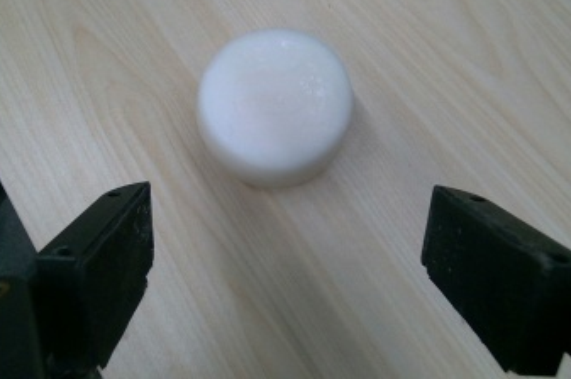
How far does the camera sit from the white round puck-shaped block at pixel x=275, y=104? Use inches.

6 in

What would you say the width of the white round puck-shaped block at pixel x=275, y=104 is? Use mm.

63 mm

